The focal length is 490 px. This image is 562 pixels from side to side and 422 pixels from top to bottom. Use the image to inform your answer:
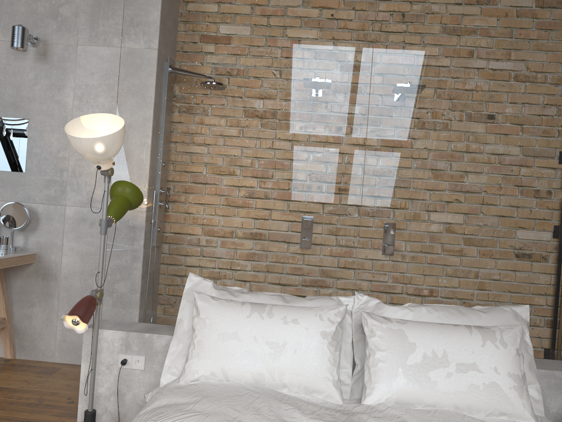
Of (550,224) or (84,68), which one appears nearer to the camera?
(550,224)

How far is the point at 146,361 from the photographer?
253 centimetres

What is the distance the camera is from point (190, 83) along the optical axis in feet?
8.93

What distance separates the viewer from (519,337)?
7.09 ft

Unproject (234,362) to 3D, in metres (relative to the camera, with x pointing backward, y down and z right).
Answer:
(-2.06, 0.64, -0.20)

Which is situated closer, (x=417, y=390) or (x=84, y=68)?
(x=417, y=390)

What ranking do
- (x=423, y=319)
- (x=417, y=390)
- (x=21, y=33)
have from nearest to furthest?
(x=417, y=390), (x=423, y=319), (x=21, y=33)

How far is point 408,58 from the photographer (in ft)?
8.69

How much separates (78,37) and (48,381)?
7.60 feet

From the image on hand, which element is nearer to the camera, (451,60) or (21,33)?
(451,60)

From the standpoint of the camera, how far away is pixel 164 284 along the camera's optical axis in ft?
8.96

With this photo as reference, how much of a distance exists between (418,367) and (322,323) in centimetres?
43

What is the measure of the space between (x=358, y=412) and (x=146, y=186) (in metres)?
1.63

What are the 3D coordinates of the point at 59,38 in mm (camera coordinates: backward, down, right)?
(-3421, -1213, -1556)

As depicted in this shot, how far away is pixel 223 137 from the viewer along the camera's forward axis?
271cm

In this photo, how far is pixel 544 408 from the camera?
2.40 m

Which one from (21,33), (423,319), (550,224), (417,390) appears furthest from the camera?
(21,33)

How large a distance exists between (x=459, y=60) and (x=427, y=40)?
0.20 meters

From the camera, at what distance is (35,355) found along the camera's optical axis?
3.43 meters

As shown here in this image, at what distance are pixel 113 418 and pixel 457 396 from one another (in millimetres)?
1715

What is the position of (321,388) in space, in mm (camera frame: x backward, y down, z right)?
(-2042, 743, 172)

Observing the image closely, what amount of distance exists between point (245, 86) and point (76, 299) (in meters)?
1.94

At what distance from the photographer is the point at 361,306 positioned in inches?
95.9
